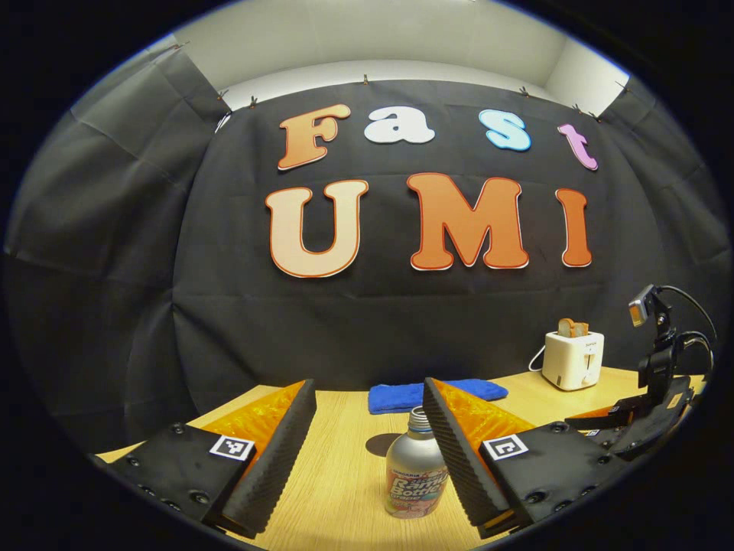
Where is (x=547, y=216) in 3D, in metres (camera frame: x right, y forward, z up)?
(0.548, 0.578, 0.208)

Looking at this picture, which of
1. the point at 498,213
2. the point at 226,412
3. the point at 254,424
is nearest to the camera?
the point at 254,424

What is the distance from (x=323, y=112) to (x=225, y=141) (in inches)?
15.44

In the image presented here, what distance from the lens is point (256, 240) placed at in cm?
61.9

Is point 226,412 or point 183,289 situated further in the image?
point 183,289

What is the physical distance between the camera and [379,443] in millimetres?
345

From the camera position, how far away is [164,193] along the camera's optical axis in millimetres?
536

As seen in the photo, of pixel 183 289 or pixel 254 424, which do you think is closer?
pixel 254 424

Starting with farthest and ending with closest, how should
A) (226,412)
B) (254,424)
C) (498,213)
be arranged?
1. (498,213)
2. (226,412)
3. (254,424)

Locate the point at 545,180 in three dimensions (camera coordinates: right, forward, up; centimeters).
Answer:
(57.5, 57.6, 35.2)

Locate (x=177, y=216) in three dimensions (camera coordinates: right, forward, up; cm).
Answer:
(-63.4, 61.6, 22.7)

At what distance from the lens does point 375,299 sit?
590mm

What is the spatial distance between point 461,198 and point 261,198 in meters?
0.559

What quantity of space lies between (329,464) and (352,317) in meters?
0.390

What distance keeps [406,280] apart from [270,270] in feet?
1.148

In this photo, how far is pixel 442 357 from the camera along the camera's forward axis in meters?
0.595

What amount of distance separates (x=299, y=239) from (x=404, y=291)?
0.998ft

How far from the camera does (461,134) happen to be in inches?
23.57

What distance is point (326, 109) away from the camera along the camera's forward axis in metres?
0.664

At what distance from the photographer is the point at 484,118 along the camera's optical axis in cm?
60.1

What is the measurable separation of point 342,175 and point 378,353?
0.544 m

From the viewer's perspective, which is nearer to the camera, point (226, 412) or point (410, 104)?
point (226, 412)

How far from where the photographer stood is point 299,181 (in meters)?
0.634
